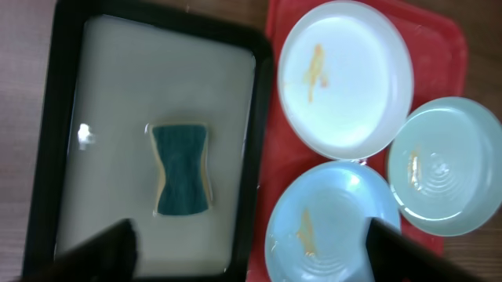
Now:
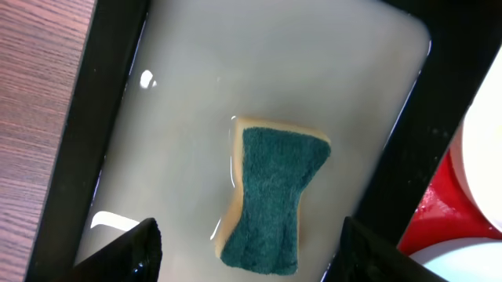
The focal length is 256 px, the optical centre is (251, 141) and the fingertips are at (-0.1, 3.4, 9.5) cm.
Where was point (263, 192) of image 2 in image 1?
[173, 163]
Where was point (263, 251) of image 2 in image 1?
[182, 201]
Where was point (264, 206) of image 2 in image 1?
[176, 172]
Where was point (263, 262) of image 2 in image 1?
[184, 208]
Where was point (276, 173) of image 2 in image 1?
[176, 150]
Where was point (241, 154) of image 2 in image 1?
[155, 144]
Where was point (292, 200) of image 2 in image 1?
[194, 165]
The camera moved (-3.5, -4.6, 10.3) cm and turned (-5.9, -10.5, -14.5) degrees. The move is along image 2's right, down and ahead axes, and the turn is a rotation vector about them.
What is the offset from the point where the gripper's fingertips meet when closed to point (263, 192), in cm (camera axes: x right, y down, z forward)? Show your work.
Match in image 1: (173, 163)
Lens distortion: small
With the camera's turn undone = (173, 163) rotated by (5.9, 10.5, 14.5) degrees = (222, 123)
Parallax in y = 123 - 192 = -69 px
Pixels from centre = 123 - 141 = -18 px
Depth = (focal length * move down - pixels from centre * move ahead) / parallax = (256 * (-4.6) - (-18) * 10.3) / (-69) = (-1177.6 - (-185.4)) / (-69) = -992.2 / (-69) = 14.4 cm
Right of the camera = (x - centre x) * depth / focal length = (263 - 251) * 14.4 / 256 = 0.7 cm
Down from the camera = (y - centre y) * depth / focal length = (192 - 141) * 14.4 / 256 = 2.9 cm
From the fingertips = (right, down, depth) - fingertips = (0.7, 2.9, 14.4) - (-0.1, 3.4, 9.5) = (0.8, -0.5, 4.9) cm
Between the fingers? no
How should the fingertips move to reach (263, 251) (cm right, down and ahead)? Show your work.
Match in image 1: (182, 201)
Lens distortion: small
With the camera's turn undone = (182, 201) rotated by (5.9, 10.5, 14.5) degrees = (222, 160)
Parallax in y = 160 - 251 = -91 px
Pixels from centre = 160 - 141 = 19 px
Depth = (focal length * move down - pixels from centre * move ahead) / parallax = (256 * (-4.6) - 19 * 10.3) / (-91) = (-1177.6 - 195.7) / (-91) = -1373.3 / (-91) = 15.1 cm
Right of the camera = (x - centre x) * depth / focal length = (263 - 251) * 15.1 / 256 = 0.7 cm
Down from the camera = (y - centre y) * depth / focal length = (251 - 141) * 15.1 / 256 = 6.5 cm
From the fingertips = (right, down, depth) - fingertips = (0.7, 6.5, 15.1) - (-0.1, 3.4, 9.5) = (0.8, 3.1, 5.6) cm
Between the fingers? no
